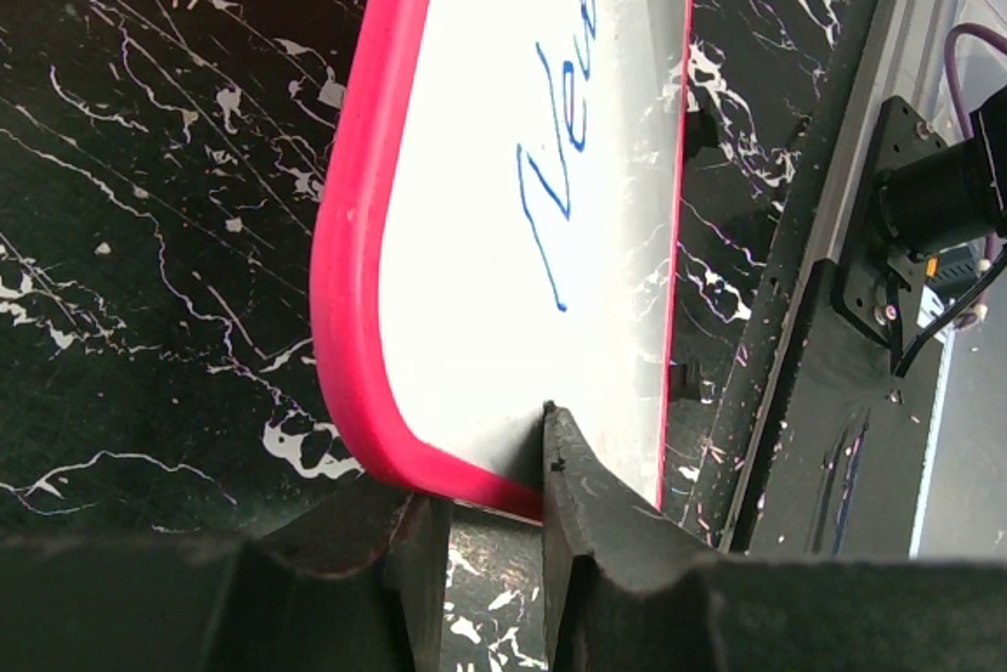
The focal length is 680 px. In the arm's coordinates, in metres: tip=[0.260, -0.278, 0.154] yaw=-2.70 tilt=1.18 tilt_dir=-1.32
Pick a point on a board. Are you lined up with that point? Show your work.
Board: at (494, 245)
Spot straight below the gripper: (341, 471)
Offset right in the picture ≈ -0.018 m, after correcting for the viewing angle (in raw pixels, the point is right of the landing spot)
Offset up in the picture ≈ 0.023 m
Picture right, in the arm's axes = (cos(yaw), sin(yaw)) = (cos(-2.70), sin(-2.70)) = (-0.904, -0.427)
Picture up, in the arm's axes = (-sin(yaw), cos(yaw)) = (0.427, -0.904)
Move = offset right · picture right + offset up · picture up = -0.018 · (-0.904, -0.427) + 0.023 · (0.427, -0.904) = (0.026, -0.013) m
Target = tip + move = (0.260, -0.278) + (0.026, -0.013) = (0.286, -0.291) m
Distance to move = √(0.026² + (-0.013)²) = 0.029 m
Lined up (within 0.02 m)? 0.029 ≥ 0.02, so no
